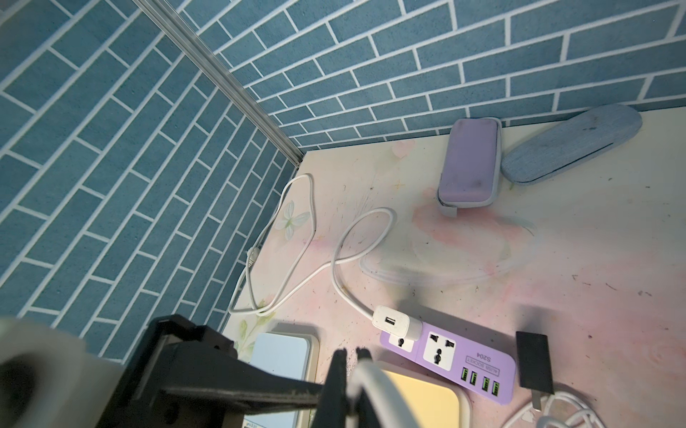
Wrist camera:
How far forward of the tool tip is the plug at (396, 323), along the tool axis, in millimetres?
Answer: 146 mm.
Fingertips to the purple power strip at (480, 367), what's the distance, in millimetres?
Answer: 260 mm.
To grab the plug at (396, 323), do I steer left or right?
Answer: Right.
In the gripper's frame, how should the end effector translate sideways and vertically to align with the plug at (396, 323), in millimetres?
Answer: Right: 59 mm, down: 143 mm.
